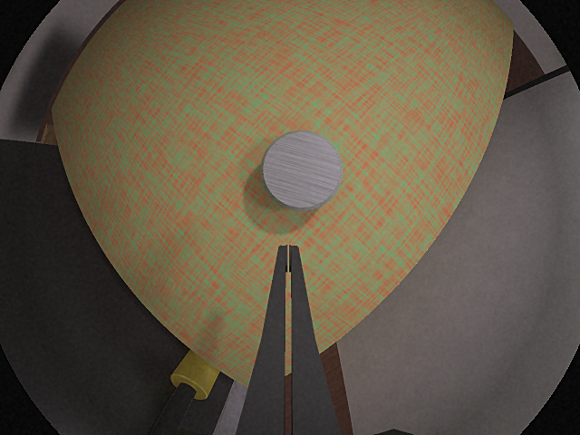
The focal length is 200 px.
camera to the can seen at (301, 170) distance pls
A rough figure will do. Spell it out.
=> one hundred ninety-one millimetres
Pixel (239, 35) — depth? A rough figure will do. Spell it out.
=> two hundred eight millimetres
How far from the can seen at (301, 170) is pixel (441, 54)? A rough figure will do. Spell it out.
=> three hundred fifty-one millimetres
